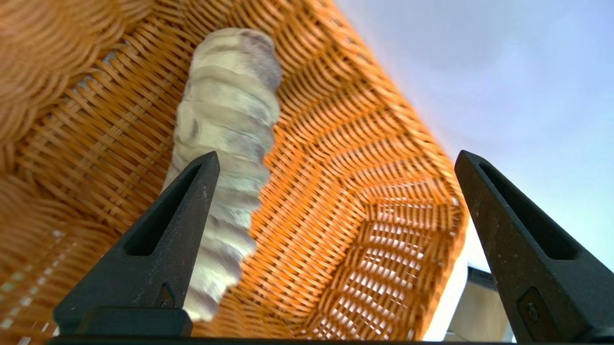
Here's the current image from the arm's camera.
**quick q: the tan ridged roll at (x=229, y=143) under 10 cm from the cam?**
No.

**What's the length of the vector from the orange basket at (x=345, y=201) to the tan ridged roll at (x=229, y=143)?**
About 14.0 cm apart.

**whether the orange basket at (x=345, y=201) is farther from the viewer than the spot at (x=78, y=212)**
Yes.

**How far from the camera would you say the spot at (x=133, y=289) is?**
It's 6.4 cm away.

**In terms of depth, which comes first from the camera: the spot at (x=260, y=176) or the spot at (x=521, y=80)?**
The spot at (x=260, y=176) is the nearer one.

